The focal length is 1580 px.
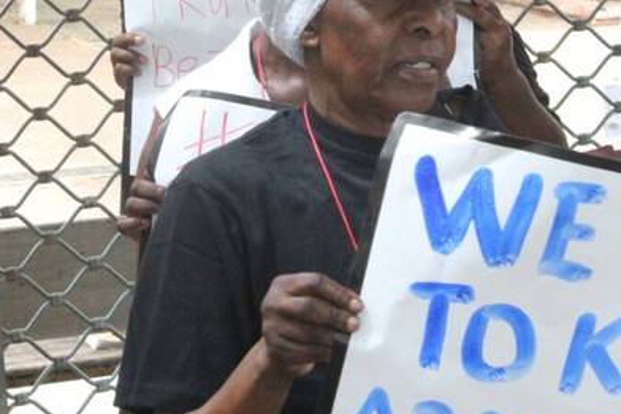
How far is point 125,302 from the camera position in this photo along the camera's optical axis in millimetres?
4052

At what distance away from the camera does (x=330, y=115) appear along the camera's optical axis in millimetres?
1908

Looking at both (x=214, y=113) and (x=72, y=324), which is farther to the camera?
(x=72, y=324)

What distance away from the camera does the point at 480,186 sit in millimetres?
1632

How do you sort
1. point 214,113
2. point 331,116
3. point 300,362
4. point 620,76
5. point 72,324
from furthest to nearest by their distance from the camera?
point 620,76, point 72,324, point 214,113, point 331,116, point 300,362

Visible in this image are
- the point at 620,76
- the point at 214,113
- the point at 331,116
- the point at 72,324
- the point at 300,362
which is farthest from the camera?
the point at 620,76

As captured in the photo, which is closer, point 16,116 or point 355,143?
point 355,143

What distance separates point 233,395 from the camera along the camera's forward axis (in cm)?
165

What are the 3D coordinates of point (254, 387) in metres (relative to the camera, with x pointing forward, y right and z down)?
(1.63, -0.06, 0.19)

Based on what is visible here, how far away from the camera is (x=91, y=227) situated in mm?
4197

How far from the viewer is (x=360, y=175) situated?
185 cm

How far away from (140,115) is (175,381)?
57.8 inches

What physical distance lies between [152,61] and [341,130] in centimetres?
140

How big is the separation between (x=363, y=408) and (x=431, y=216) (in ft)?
0.70

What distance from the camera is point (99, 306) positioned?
162 inches

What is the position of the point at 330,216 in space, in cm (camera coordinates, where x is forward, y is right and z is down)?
(180, 2, 1)

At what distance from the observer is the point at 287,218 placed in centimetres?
179

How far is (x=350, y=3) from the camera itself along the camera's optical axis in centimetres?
189

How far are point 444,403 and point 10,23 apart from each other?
16.9m

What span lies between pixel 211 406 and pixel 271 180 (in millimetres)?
278

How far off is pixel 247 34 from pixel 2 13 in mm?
1192

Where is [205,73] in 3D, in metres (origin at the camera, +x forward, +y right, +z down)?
(2.62, -0.17, -0.22)
